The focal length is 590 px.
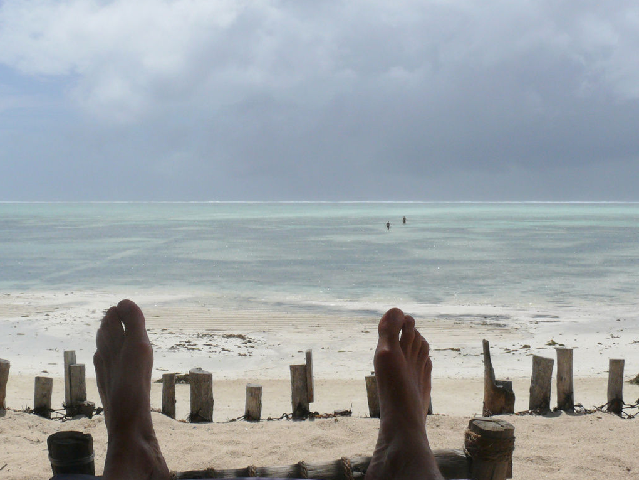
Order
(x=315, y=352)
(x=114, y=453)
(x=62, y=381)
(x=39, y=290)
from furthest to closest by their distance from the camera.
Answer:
(x=39, y=290) > (x=315, y=352) > (x=62, y=381) > (x=114, y=453)

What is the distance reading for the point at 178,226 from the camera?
49.8 meters

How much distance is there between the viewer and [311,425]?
452 cm

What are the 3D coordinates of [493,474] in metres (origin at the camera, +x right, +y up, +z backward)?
(0.65, -0.87, -2.29)

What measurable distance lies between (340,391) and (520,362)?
112 inches

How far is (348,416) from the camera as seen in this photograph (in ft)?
15.6

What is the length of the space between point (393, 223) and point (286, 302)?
4344 centimetres

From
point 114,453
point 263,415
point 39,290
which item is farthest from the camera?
point 39,290

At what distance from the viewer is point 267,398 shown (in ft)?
19.7

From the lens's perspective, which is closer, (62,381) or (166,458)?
(166,458)

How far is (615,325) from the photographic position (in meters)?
10.5

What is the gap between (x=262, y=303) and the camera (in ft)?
42.6

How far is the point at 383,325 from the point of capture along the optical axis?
2.60 meters

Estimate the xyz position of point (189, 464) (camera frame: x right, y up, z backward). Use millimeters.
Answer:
(-832, -1423, -3799)

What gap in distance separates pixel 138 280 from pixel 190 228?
2913cm

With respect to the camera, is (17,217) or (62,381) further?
(17,217)

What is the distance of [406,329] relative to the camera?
269 cm

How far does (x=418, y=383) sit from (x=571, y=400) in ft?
10.8

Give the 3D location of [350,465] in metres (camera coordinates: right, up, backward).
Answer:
(0.12, -0.93, -2.50)

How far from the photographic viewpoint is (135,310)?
8.55ft

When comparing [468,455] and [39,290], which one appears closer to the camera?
[468,455]

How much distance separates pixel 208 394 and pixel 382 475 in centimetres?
295

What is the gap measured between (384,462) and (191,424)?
9.32ft
